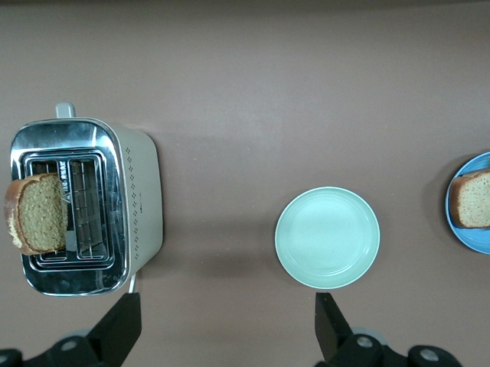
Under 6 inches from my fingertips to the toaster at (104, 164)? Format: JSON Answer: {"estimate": false}
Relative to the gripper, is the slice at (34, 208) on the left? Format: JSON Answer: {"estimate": true}
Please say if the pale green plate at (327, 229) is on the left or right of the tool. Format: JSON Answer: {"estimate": "right"}
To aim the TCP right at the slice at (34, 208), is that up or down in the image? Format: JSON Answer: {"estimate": "up"}
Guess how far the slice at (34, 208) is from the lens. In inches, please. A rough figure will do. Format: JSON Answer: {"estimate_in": 15}
